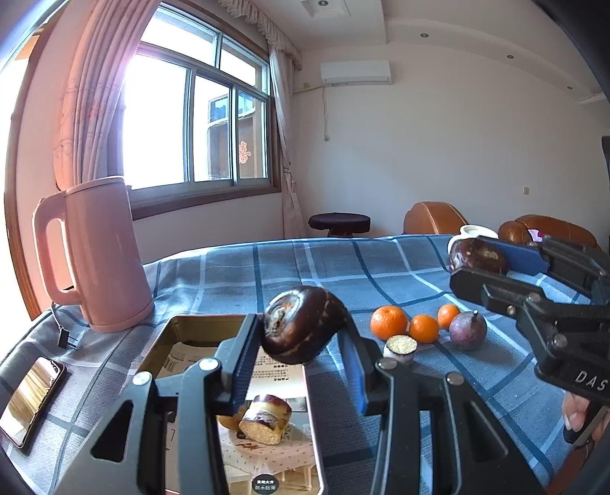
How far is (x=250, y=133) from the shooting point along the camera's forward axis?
201.7 centimetres

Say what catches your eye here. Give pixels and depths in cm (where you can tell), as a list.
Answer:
- open gold-lined tin (156, 348): 19.1 cm
- purple fruit (467, 330): 20.7 cm
- phone (32, 399)
- pink kettle (99, 255): 24.9 cm
- dark brown round fruit (305, 324): 9.7 cm

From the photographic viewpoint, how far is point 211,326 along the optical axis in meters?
0.251

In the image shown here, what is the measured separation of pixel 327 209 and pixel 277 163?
77.9cm

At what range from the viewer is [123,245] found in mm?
288

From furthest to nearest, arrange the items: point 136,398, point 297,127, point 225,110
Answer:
point 297,127 > point 225,110 > point 136,398

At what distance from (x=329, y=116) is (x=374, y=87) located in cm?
66.1

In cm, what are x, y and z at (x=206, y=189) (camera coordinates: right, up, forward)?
(-63.9, 50.0, 148.6)

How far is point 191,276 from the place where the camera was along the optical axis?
40.7 centimetres

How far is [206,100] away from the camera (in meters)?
1.341

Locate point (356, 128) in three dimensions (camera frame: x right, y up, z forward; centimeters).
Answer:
(64.6, 146.3, 221.6)

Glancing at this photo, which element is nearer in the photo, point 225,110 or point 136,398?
point 136,398

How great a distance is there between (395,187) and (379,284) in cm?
224.7

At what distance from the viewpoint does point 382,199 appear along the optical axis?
93.78 inches

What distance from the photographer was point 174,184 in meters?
1.207

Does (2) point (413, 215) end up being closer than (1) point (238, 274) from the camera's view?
No

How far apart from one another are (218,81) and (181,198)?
106.1 centimetres

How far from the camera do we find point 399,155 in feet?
7.077
